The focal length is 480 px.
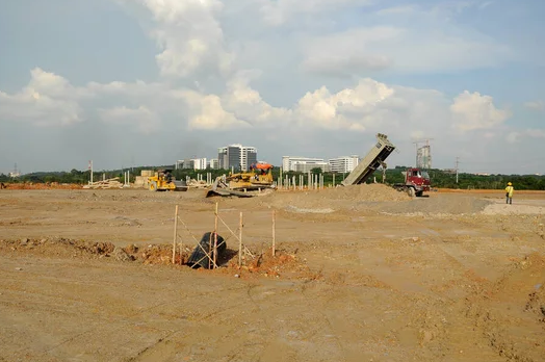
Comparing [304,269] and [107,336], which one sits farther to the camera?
[304,269]

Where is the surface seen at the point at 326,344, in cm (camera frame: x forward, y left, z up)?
(725, -82, -251)

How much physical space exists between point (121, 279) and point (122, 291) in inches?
47.8

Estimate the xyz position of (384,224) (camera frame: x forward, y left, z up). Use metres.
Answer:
(22.86, -5.36, -2.08)

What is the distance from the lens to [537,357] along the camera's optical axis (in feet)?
22.7

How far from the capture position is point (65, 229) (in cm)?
2027

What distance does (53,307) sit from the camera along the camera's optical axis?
28.6 ft

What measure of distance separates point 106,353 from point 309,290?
5.27m

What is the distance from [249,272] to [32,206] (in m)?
22.5

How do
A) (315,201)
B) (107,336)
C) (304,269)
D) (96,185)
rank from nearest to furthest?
(107,336) → (304,269) → (315,201) → (96,185)

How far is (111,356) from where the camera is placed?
21.2 feet

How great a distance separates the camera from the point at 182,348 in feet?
22.5

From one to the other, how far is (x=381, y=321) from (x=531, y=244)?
1063 cm

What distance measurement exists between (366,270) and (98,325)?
304 inches

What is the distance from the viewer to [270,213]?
27.2 m

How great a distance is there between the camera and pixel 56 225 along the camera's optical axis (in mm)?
21715

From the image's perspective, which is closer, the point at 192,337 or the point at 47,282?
the point at 192,337

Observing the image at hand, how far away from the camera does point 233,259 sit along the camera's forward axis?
14.5m

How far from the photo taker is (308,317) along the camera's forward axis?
28.3 feet

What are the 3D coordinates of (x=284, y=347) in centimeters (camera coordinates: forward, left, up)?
(706, -18, -249)

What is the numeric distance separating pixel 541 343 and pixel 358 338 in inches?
112

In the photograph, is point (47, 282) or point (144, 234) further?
point (144, 234)

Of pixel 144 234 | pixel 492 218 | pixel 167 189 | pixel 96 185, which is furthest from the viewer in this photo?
pixel 96 185
